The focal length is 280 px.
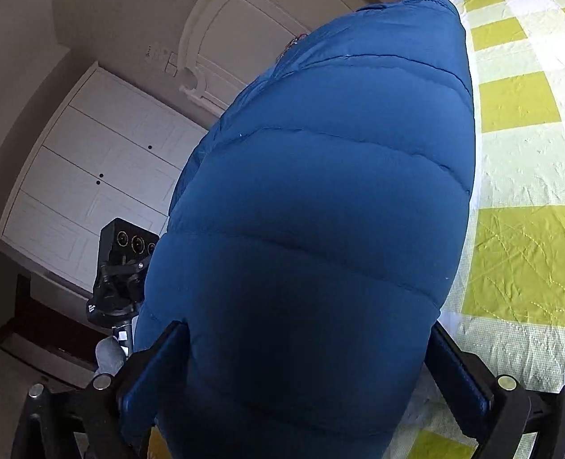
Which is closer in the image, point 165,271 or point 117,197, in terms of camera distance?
point 165,271

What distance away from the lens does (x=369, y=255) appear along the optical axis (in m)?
0.092

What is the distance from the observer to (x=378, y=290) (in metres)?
0.090

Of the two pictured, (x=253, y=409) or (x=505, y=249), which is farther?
(x=505, y=249)

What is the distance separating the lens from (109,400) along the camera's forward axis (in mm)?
57

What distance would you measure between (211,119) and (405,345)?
2.238m

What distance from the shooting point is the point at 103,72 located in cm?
172.3

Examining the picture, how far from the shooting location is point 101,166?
1.806m

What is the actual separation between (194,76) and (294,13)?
2.947ft

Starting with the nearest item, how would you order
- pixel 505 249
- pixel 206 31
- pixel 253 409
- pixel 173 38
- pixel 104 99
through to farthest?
pixel 253 409, pixel 505 249, pixel 206 31, pixel 173 38, pixel 104 99

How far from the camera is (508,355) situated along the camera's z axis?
0.089 m

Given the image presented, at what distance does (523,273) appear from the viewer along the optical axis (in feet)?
0.330

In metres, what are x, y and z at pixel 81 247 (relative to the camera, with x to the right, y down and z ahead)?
(-1.582, 0.111, 1.736)

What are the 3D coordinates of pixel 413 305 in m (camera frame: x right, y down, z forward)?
(0.049, 0.028, 0.091)

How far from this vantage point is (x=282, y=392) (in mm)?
86

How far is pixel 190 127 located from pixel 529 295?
243.5 cm

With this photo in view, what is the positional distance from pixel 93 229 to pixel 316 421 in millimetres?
2272

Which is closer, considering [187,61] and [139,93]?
[187,61]

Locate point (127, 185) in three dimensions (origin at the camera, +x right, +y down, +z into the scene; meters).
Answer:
(-1.240, -0.362, 1.922)

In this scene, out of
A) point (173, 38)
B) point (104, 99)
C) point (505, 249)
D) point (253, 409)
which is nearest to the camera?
point (253, 409)

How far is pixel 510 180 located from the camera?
125 mm

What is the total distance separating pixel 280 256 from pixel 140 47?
2.100 m

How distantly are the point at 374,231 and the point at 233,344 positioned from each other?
65 millimetres
